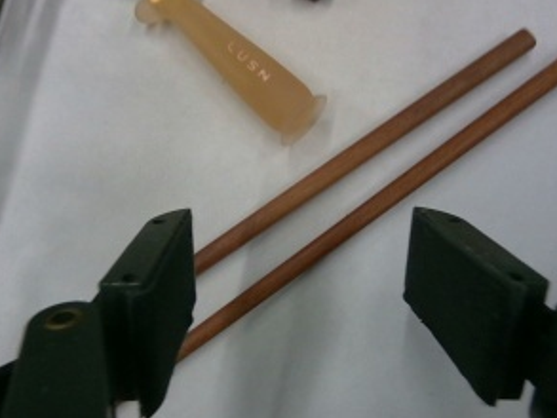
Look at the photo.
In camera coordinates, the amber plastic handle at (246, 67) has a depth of 5.5 inches.
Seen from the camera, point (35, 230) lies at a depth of 5.7 inches.
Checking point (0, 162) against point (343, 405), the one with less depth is point (343, 405).
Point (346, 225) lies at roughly 5.4 inches from the camera.
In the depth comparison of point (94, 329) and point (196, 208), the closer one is point (94, 329).
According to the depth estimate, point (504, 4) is 5.9 inches from the camera.
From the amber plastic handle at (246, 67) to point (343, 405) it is 4.5 inches.
